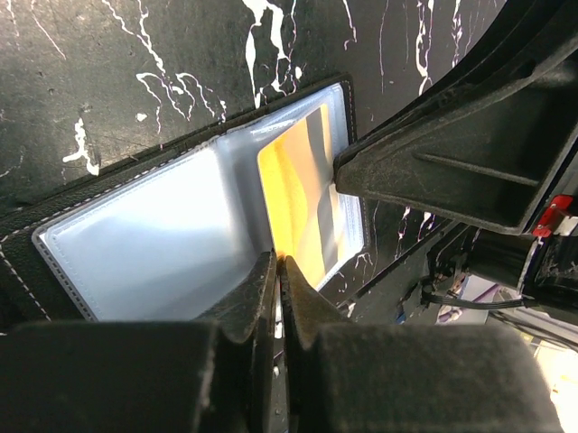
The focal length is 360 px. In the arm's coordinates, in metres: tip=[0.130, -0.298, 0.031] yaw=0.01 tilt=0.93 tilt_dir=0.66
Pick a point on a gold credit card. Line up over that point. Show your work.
Gold credit card: at (295, 162)
Going straight down, the gripper lands at: (251, 252)
Error right in the image ≈ 0.016 m
Error up in the image ≈ 0.040 m
Image right, in the arm's axes = (cos(yaw), sin(yaw)) = (cos(0.01), sin(0.01)) = (1.000, 0.010)
Image up, in the arm's axes = (-sin(yaw), cos(yaw)) = (-0.010, 1.000)
Move = error right * image right + error up * image up = 0.016 * (1.000, 0.010) + 0.040 * (-0.010, 1.000) = (0.016, 0.040) m
New position = tip + move = (0.130, -0.298) + (0.016, 0.040) = (0.146, -0.258) m
Length of the move = sqrt(0.016^2 + 0.040^2) = 0.043 m
Lined up to begin with (within 0.02 m)? 0.043 >= 0.02, so no
